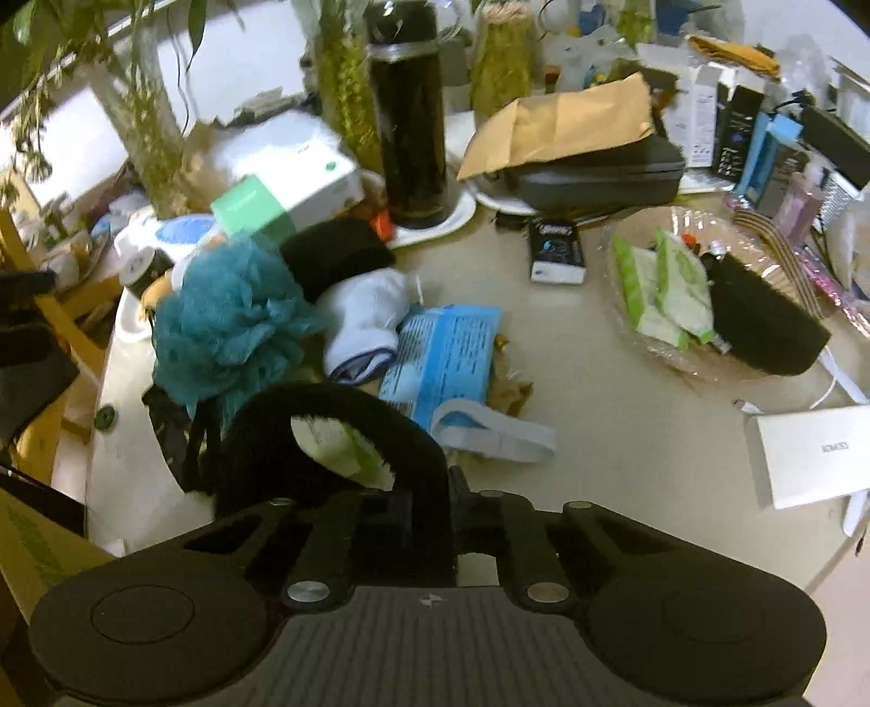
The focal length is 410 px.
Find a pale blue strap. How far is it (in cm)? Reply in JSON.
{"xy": [490, 435], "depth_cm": 23.9}
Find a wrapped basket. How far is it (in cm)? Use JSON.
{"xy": [725, 365], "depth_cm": 26.7}
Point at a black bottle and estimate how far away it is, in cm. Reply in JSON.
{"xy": [408, 109], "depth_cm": 28.8}
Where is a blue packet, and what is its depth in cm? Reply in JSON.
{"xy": [441, 359], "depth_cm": 27.9}
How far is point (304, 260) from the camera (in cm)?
29.7
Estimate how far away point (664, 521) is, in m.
0.22
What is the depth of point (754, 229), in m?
0.31
